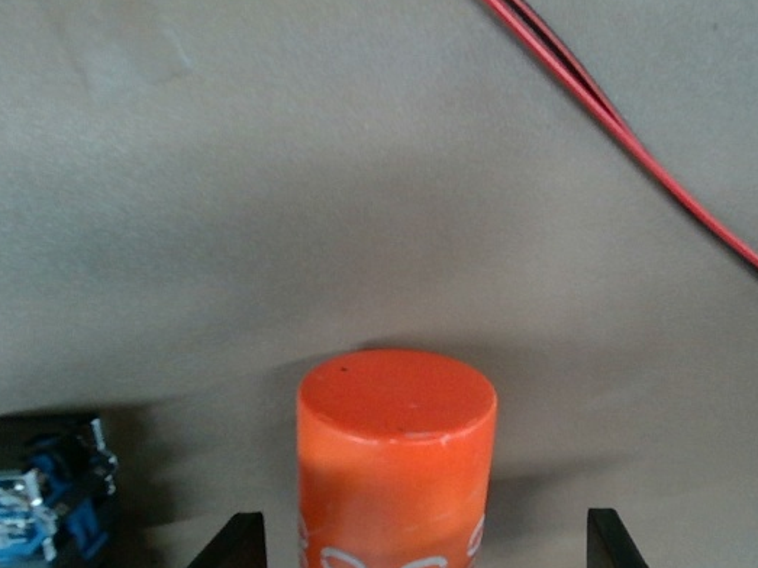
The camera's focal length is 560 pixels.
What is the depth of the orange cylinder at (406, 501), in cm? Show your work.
True span ≈ 4.1 cm
Edges: (300, 501), (484, 501)
Span in pixels = 484 - 300 = 184 px
Distance from the camera = focal length · true span / span in pixels = 560 · 4.1 / 184 = 12.5 cm
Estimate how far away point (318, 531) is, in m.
0.12
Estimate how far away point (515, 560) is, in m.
0.18
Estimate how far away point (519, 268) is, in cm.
14.6
